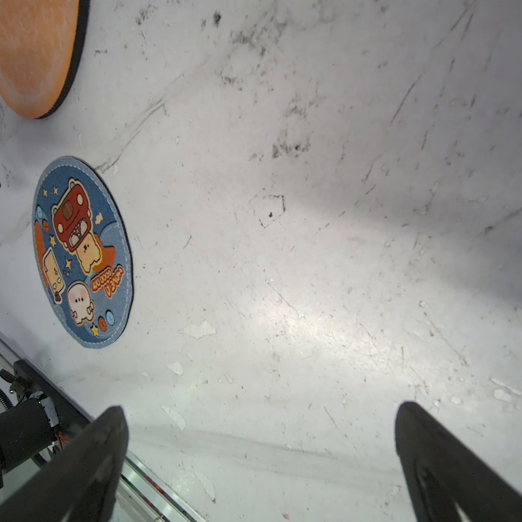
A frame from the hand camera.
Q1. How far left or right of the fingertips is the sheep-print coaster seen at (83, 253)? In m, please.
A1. Left 0.178 m.

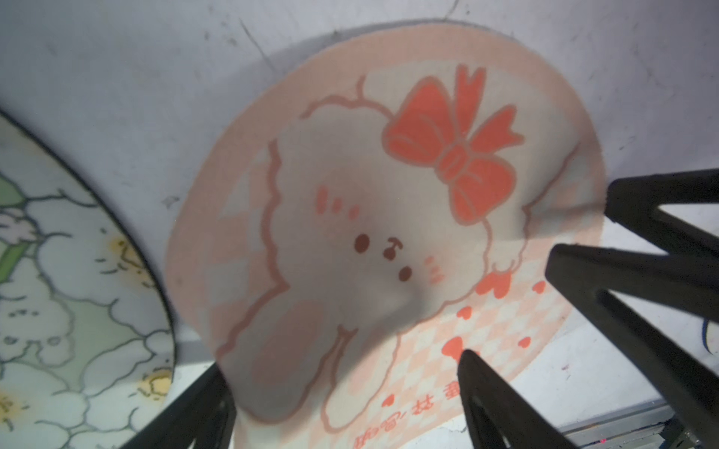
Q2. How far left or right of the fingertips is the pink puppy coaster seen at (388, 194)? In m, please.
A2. Right 0.010 m.

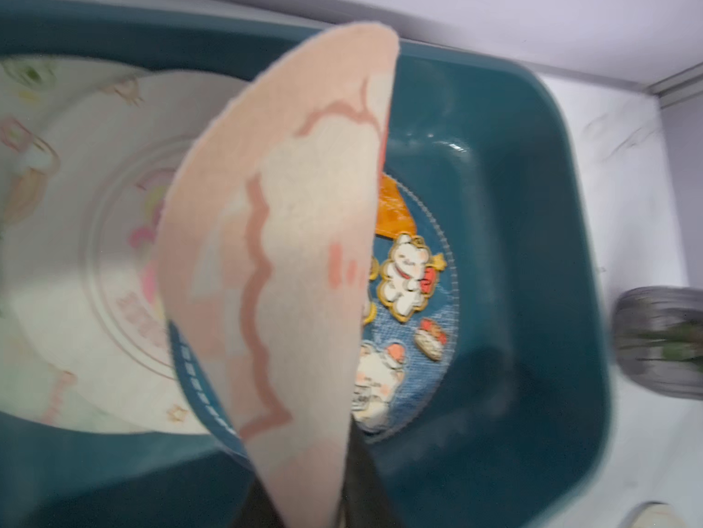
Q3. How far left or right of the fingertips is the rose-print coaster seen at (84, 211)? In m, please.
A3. Left 0.103 m.

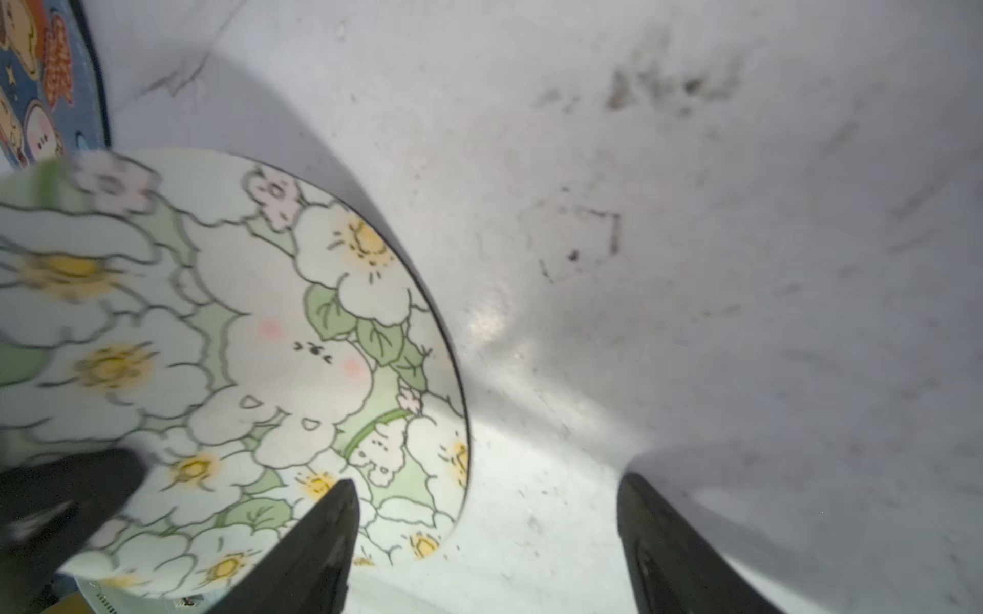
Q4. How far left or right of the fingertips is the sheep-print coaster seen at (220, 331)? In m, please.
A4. Left 0.090 m.

